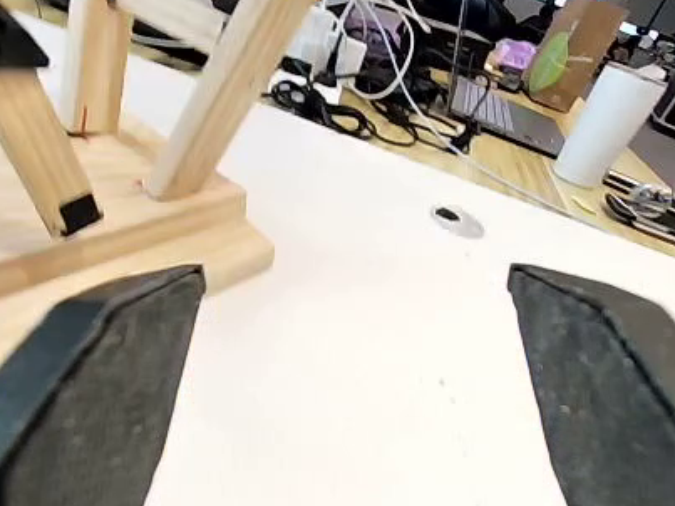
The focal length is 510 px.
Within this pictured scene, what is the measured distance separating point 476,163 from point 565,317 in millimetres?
648

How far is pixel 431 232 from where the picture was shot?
0.455 metres

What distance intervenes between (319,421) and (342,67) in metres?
0.563

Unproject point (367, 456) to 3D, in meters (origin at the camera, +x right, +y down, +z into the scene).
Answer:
(0.015, 0.097, 0.243)

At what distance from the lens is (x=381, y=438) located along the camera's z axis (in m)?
0.253

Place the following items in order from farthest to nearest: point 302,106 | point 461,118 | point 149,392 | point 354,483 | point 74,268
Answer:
point 461,118, point 302,106, point 74,268, point 354,483, point 149,392

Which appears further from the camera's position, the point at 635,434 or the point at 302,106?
the point at 302,106

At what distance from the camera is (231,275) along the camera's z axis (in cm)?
31.5

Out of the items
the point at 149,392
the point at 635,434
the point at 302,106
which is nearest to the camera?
the point at 635,434

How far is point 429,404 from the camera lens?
282mm

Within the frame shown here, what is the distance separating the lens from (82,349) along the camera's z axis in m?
0.065

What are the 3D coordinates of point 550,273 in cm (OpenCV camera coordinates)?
(3.7, 0.4, 8.8)

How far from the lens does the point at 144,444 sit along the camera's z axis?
0.081 metres

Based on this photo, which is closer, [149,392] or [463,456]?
[149,392]

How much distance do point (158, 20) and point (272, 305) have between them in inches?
7.77

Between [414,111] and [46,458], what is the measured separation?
2.624 ft

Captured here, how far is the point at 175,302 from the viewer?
3.53 inches

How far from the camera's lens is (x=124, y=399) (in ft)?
0.242

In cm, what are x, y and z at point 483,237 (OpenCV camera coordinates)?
(13.9, -1.5, 47.9)

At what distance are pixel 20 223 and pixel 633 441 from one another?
0.287m

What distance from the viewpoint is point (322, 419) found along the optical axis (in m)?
0.253

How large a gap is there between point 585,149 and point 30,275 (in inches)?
28.73

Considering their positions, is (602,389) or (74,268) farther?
(74,268)
